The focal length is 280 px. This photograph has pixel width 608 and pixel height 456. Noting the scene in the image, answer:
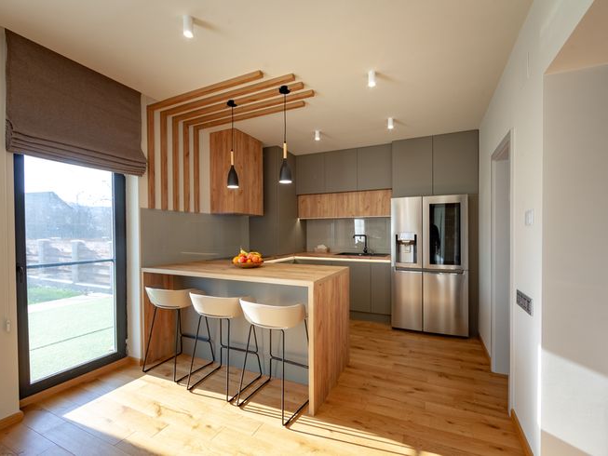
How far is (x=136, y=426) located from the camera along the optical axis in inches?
75.3

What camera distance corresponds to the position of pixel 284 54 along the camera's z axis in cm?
203

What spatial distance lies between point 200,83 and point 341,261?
9.62 ft

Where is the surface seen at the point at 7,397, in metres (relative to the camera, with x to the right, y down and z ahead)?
(-2.04, 1.17, 1.94)

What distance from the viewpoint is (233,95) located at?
2640 mm

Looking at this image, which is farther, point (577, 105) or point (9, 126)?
point (9, 126)

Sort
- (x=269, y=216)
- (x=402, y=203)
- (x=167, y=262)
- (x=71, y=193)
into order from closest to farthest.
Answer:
1. (x=71, y=193)
2. (x=167, y=262)
3. (x=402, y=203)
4. (x=269, y=216)

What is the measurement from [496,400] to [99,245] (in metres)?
3.71

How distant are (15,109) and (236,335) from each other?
243 centimetres

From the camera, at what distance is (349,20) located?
1680 millimetres

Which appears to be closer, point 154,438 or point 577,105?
point 577,105

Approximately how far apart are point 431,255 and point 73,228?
12.5 ft

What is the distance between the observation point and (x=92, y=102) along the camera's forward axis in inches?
92.7

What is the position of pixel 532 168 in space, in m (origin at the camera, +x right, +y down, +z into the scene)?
(1.31, -0.34, 1.55)

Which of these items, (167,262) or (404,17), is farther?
(167,262)

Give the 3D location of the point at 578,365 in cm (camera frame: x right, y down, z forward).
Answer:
(136, 68, 133)

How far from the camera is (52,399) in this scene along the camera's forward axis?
222cm

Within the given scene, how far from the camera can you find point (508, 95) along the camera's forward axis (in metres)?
2.05

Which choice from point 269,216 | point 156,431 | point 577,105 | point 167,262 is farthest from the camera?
point 269,216

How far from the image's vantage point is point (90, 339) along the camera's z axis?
2.61m

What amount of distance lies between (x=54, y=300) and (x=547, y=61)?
3.71m

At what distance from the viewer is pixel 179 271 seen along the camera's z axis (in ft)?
8.62

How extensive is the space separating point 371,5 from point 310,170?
322cm
